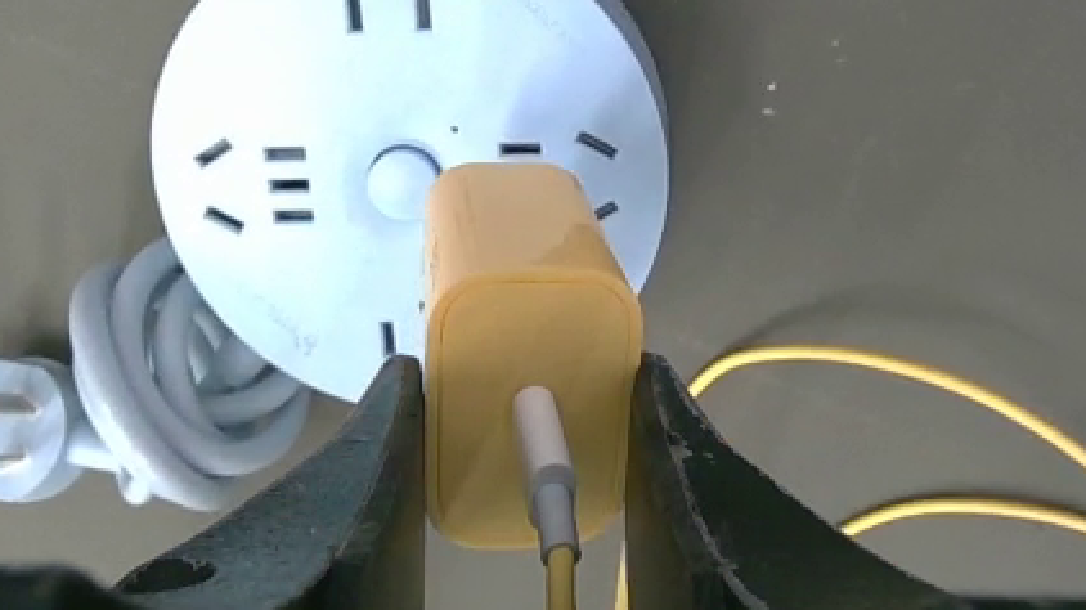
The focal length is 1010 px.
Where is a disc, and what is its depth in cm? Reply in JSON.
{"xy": [395, 45], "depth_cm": 18.3}
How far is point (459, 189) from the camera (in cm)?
15.2
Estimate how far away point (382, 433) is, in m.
0.11
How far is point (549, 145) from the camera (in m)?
0.19
